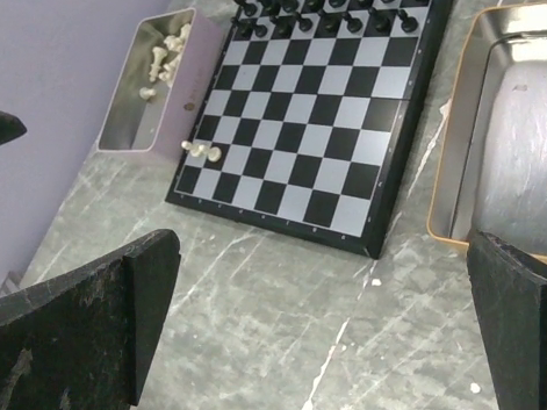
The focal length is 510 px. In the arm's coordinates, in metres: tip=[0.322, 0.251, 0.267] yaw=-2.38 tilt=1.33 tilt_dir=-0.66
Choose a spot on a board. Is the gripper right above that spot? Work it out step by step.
Board: pixel (309, 112)
Going straight down, the gripper lands at: (519, 334)
Offset right in the picture ≈ -0.171 m
Offset up in the picture ≈ 0.221 m
Picture right, in the arm's axes = (cos(yaw), sin(yaw)) = (cos(-2.38), sin(-2.38)) = (-0.724, -0.690)
Picture up, in the arm's axes = (-sin(yaw), cos(yaw)) = (0.690, -0.724)
Move = offset right × picture right + offset up × picture up = -0.171 × (-0.724, -0.690) + 0.221 × (0.690, -0.724) = (0.276, -0.042) m
Goal = tip + move = (0.322, 0.251) + (0.276, -0.042) = (0.598, 0.209) m
Distance to move = √(0.276² + (-0.042)²) = 0.279 m
Lined up (within 0.02 m)? 0.279 ≥ 0.02, so no
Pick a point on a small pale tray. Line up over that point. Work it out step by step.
Small pale tray: pixel (532, 146)
Going straight down, the gripper lands at: (519, 334)
Offset right in the picture ≈ 0.029 m
Offset up in the picture ≈ 0.138 m
Picture right, in the arm's axes = (cos(yaw), sin(yaw)) = (cos(-2.38), sin(-2.38)) = (-0.724, -0.690)
Picture up, in the arm's axes = (-sin(yaw), cos(yaw)) = (0.690, -0.724)
Move = offset right × picture right + offset up × picture up = 0.029 × (-0.724, -0.690) + 0.138 × (0.690, -0.724) = (0.074, -0.120) m
Goal = tip + move = (0.322, 0.251) + (0.074, -0.120) = (0.396, 0.131) m
Distance to move = √(0.074² + (-0.120)²) = 0.141 m
Already lined up (within 0.02 m)? 0.141 ≥ 0.02, so no
